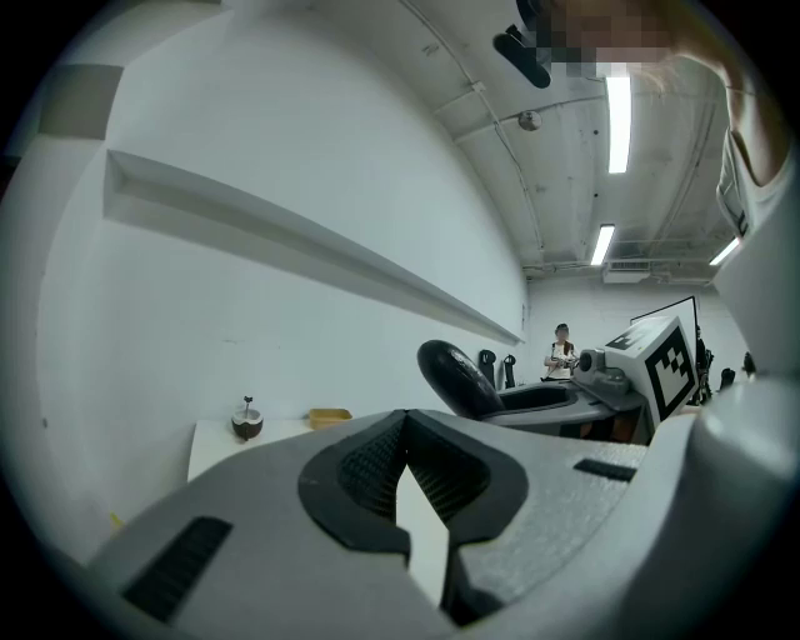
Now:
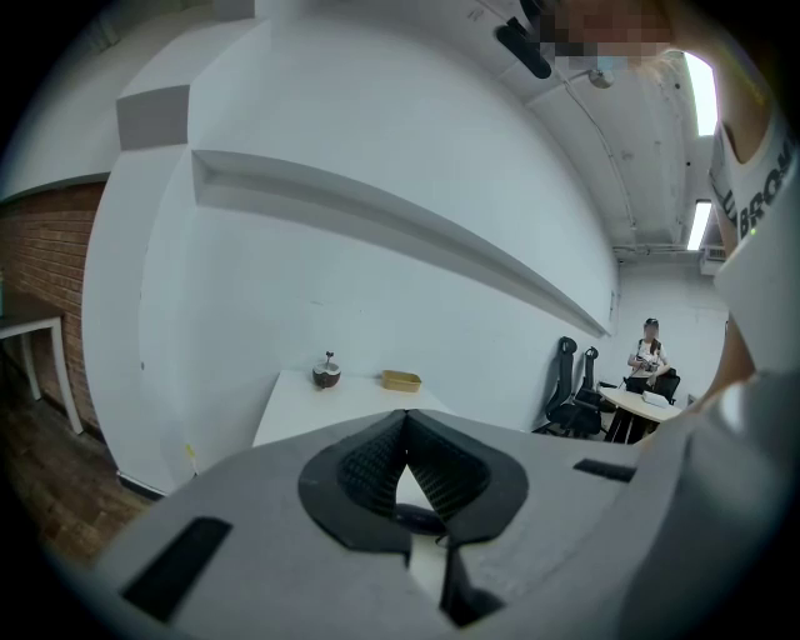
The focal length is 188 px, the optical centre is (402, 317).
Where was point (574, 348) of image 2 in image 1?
[493, 358]
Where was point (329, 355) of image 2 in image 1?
[247, 400]
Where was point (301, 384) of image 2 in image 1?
[222, 436]
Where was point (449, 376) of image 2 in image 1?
[379, 404]
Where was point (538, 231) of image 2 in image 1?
[454, 259]
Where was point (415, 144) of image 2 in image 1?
[342, 170]
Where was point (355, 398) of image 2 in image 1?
hidden
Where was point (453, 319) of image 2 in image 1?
[377, 347]
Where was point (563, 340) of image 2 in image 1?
[482, 353]
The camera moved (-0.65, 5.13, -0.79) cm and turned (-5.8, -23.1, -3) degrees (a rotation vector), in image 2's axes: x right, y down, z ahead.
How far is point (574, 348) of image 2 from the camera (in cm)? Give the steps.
In image 1: (493, 358)
Lens distortion: too large to triangulate
Depth ~ 164.7 cm
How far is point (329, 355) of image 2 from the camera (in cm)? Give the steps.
In image 1: (247, 400)
Lens distortion: too large to triangulate
Depth ~ 71.4 cm
